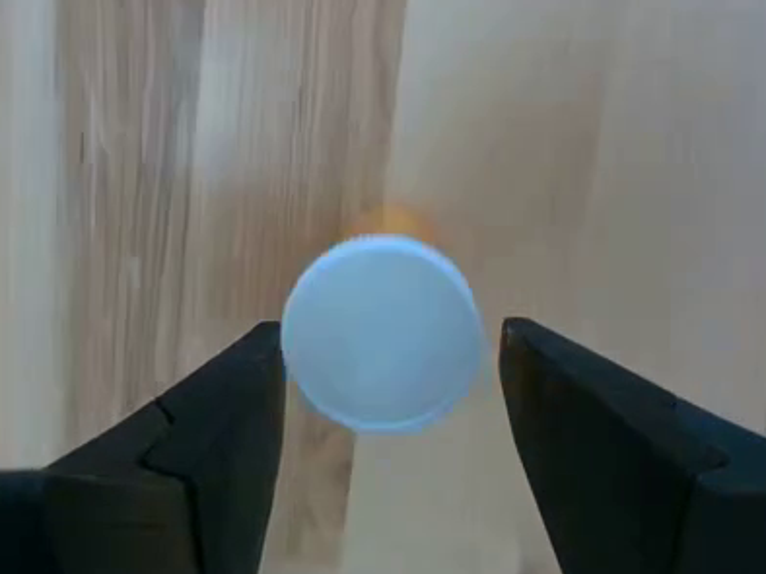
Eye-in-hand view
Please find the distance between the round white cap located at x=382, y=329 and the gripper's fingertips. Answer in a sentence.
The separation between the fingertips and the round white cap located at x=382, y=329 measures 2.1 centimeters.
